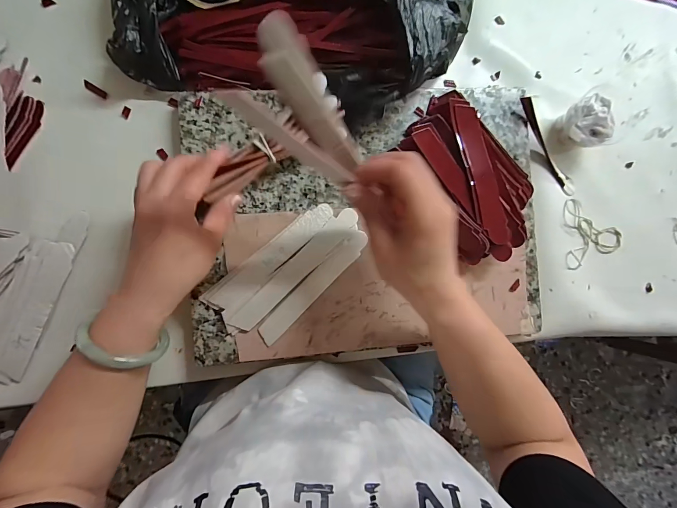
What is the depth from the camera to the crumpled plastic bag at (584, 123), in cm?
37.5
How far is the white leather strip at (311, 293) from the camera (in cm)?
33.5
